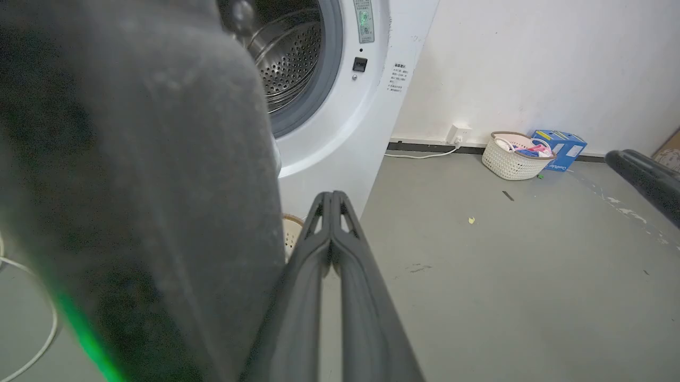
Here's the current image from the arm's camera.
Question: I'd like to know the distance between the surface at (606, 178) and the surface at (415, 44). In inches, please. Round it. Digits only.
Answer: 70

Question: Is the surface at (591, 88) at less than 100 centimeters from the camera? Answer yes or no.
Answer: no

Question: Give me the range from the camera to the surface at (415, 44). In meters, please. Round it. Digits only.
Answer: 0.42

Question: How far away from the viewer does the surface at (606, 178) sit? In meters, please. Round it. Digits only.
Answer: 1.43

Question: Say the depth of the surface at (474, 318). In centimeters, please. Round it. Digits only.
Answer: 64

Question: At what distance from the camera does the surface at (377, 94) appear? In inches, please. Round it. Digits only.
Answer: 18

